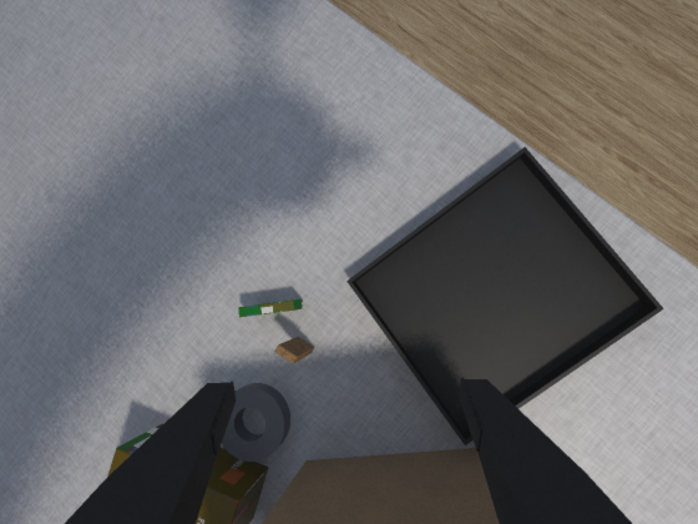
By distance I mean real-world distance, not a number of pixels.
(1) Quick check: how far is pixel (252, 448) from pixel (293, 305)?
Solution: 143mm
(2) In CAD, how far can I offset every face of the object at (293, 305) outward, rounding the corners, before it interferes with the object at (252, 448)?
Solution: 67mm
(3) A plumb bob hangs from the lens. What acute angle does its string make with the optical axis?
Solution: 11 degrees
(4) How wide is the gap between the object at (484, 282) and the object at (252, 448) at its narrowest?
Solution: 123mm
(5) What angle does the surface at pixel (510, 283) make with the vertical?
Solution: 90 degrees
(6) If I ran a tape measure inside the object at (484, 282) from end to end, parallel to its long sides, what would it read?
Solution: 193mm
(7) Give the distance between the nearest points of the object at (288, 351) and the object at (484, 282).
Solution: 67mm
